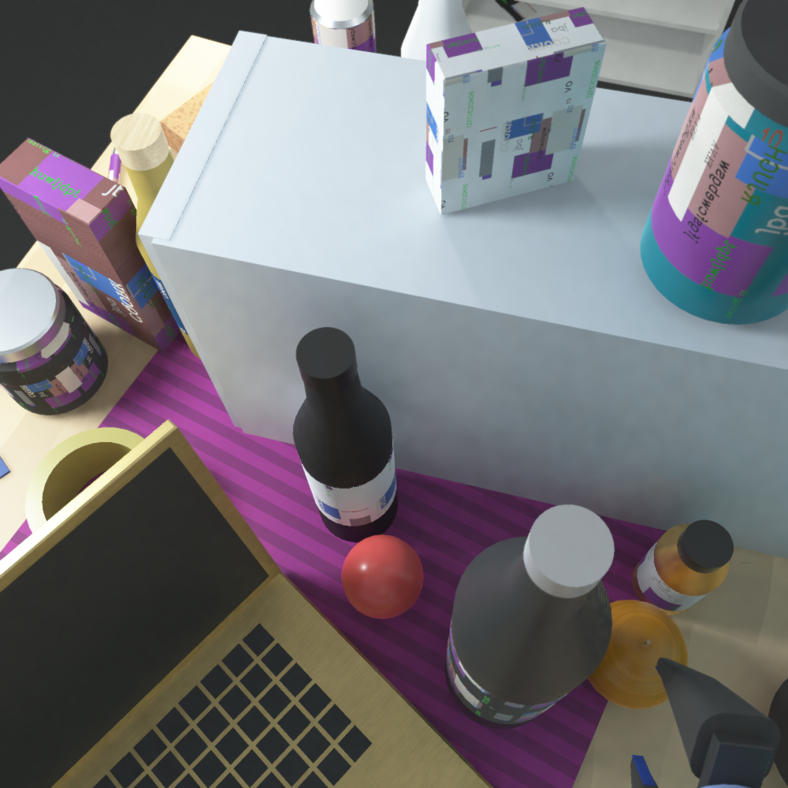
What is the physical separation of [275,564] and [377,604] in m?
0.08

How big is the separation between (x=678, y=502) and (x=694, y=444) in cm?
9.1

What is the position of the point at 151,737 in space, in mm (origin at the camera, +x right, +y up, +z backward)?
(-160, -226, -530)

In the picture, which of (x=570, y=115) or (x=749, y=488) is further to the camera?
(x=749, y=488)

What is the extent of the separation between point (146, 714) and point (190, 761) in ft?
0.14

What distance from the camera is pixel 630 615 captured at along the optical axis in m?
0.51

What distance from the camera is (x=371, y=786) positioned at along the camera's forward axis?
0.51m

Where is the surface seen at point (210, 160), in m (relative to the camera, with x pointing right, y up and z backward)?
(-0.103, 0.130, -0.449)

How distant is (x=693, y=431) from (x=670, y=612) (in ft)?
0.56

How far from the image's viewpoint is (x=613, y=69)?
1.67 meters

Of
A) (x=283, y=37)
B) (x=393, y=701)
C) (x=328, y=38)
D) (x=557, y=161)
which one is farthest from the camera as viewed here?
(x=283, y=37)

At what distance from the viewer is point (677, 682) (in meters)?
0.34

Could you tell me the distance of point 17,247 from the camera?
1527 mm

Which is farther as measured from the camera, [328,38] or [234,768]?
[328,38]

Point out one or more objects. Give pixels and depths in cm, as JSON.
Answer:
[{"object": "ball", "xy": [382, 577], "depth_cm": 52.9}]

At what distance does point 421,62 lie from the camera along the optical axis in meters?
0.48

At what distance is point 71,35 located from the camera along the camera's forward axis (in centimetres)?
179.2

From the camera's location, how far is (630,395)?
17.14 inches
